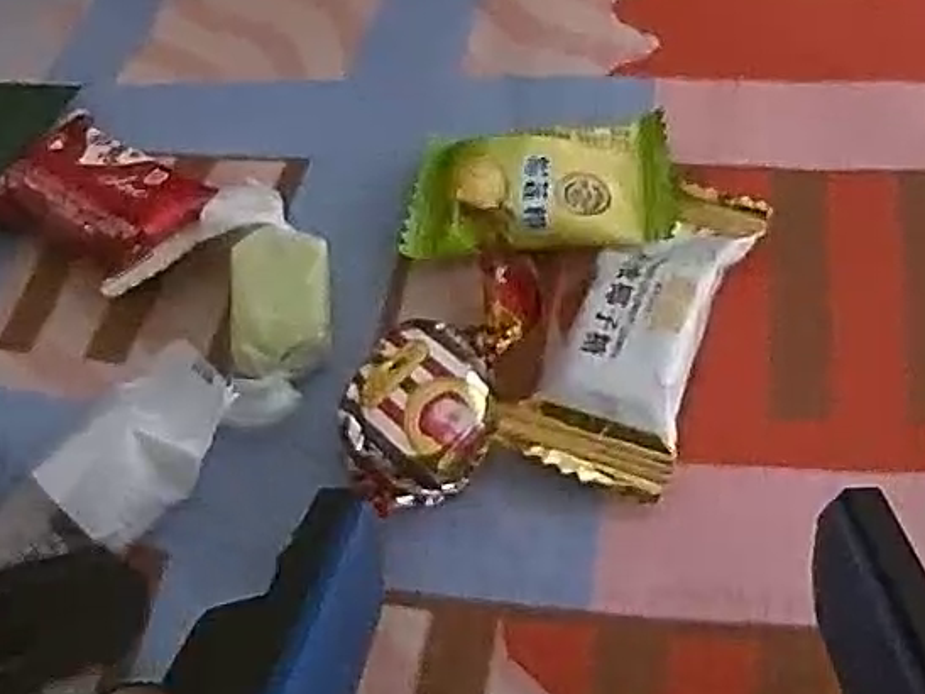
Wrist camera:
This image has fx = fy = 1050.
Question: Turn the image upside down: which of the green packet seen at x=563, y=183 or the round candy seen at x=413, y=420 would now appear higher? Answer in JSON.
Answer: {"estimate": "the round candy"}

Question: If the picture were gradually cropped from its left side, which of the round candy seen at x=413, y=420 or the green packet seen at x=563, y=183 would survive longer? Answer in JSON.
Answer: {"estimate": "the green packet"}

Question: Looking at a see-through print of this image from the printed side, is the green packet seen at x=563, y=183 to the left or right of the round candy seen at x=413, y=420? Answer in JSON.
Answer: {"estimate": "right"}

